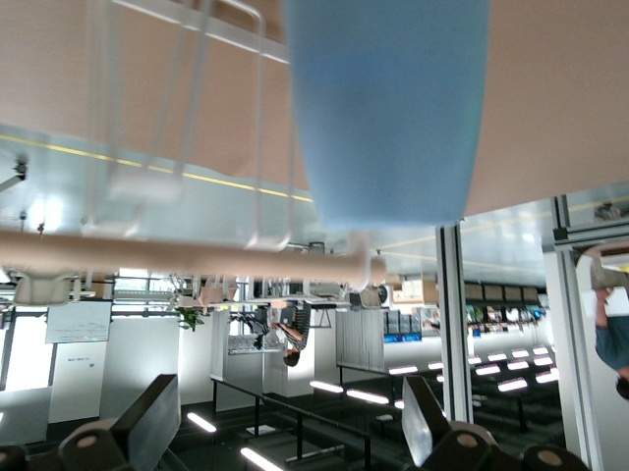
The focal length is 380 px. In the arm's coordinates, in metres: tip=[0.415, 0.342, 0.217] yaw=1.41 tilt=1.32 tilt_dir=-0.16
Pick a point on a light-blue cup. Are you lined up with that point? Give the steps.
Light-blue cup: pixel (387, 73)
Going straight down, the gripper lands at: (293, 41)
Offset right in the picture ~ 0.043 m
Offset up in the picture ~ 0.015 m (measured parallel to the ground, though from here the point appears below the landing spot)
Picture right, in the arm's axes = (cos(yaw), sin(yaw)) = (cos(1.41), sin(1.41)) = (0.160, 0.987)
Picture up, in the arm's axes = (-sin(yaw), cos(yaw)) = (-0.987, 0.160)
Move = offset right * picture right + offset up * picture up = 0.043 * (0.160, 0.987) + 0.015 * (-0.987, 0.160) = (-0.008, 0.045) m
New position = tip + move = (0.415, 0.342) + (-0.008, 0.045) = (0.407, 0.387) m
Length of the move = sqrt((-0.008)**2 + 0.045**2) = 0.046 m
Lined up (within 0.02 m)? 0.046 >= 0.02, so no
